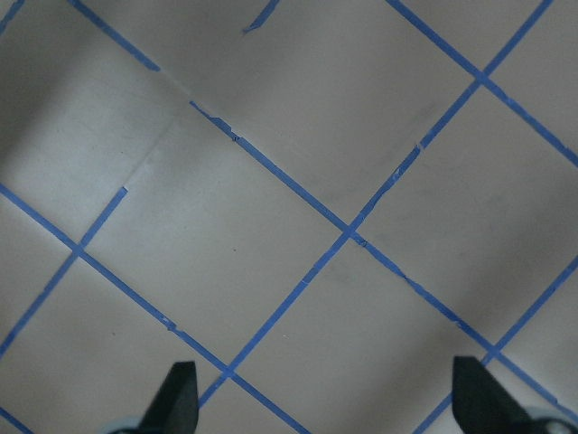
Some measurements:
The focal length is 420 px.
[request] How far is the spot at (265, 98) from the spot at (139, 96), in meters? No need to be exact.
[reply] about 0.16 m
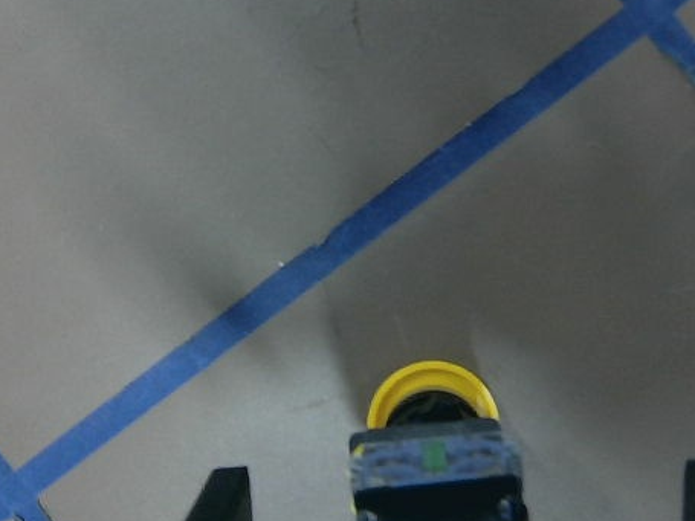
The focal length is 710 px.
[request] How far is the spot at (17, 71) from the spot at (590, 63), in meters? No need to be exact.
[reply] about 0.17 m
